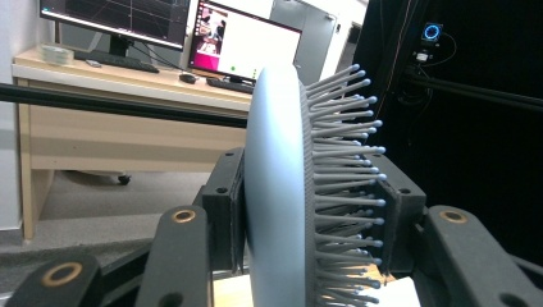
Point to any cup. no cup in view
Locate any bristles with one point. <346, 186>
Which lies at a shorter distance from the camera: pixel <261, 173> or pixel <146, 67>? pixel <261, 173>
What is the depth value of pixel <393, 94>? Answer in centimeters. Number only. 131.1
